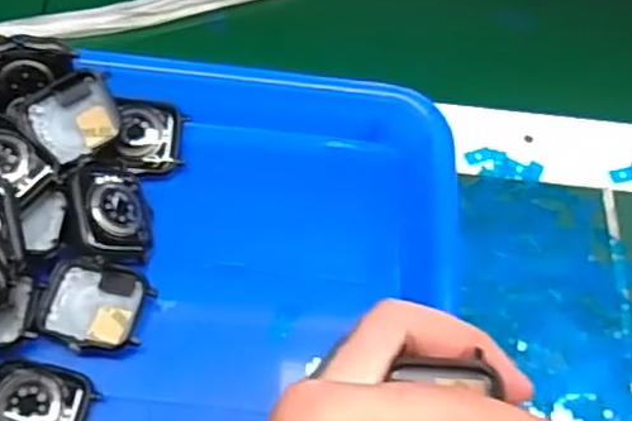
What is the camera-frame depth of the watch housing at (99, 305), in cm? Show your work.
Opposite edges: (43, 291), (138, 322)
Physical size parallel to the image plane ≈ 4.3 cm
Size in the image = √((138 − 43)² + (322 − 291)²) = 100 px
Focal length ≈ 760 px
Depth = focal length × physical size / size in the image = 760 × 4.3 / 100 = 32.7 cm
